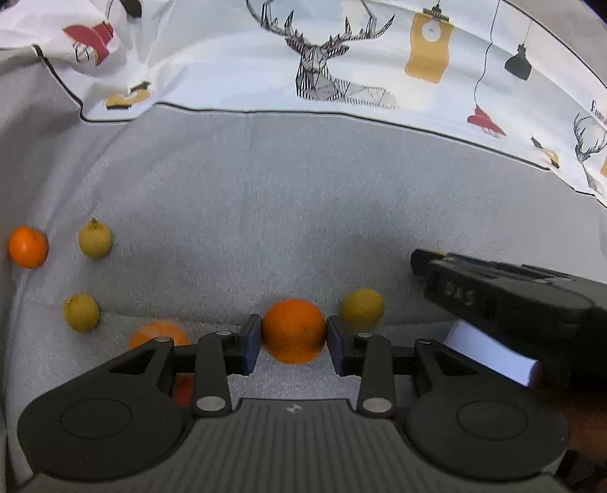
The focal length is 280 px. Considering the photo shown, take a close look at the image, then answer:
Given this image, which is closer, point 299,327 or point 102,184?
point 299,327

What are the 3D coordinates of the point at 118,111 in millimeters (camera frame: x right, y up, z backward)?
(-201, 161, -242)

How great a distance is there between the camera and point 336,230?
21.5 cm

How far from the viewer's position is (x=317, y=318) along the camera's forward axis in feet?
0.47

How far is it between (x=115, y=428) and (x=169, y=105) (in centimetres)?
28.9

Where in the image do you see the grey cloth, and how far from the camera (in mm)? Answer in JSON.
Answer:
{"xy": [266, 197], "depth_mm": 218}

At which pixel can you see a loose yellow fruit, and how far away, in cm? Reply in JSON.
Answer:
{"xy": [362, 308], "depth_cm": 17.7}

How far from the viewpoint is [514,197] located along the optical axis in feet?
0.86

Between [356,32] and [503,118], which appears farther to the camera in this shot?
[503,118]

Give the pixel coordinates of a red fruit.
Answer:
[184,389]

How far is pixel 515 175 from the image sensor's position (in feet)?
0.92

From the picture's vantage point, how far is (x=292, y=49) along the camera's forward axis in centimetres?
29.5

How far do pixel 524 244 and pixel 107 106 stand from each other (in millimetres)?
499

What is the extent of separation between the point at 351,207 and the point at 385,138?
4.06 inches

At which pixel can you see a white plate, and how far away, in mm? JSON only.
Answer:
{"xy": [489, 357], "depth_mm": 179}

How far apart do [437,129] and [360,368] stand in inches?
12.08

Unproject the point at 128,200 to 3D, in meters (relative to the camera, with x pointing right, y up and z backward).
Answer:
(-0.138, 0.045, -0.200)

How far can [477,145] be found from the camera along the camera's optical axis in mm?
290

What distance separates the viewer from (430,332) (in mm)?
190

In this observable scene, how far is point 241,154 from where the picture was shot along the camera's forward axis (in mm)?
233

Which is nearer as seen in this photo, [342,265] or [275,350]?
[275,350]
